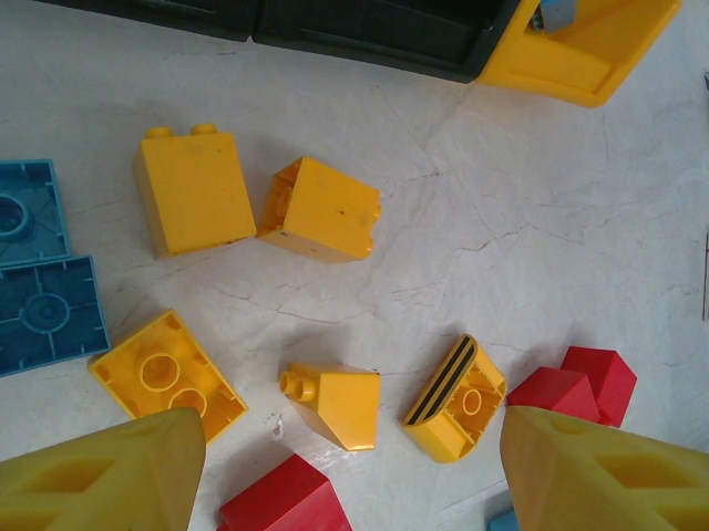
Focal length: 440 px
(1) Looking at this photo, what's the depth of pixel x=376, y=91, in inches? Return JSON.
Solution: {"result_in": 9.1}
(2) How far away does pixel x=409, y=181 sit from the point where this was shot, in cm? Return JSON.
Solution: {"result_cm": 23.8}
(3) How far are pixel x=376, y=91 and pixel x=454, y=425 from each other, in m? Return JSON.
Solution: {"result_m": 0.177}
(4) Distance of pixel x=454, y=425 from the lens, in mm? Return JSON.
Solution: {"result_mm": 214}
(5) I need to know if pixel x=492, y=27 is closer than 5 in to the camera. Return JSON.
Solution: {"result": false}
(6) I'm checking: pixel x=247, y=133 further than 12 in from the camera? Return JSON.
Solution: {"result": false}
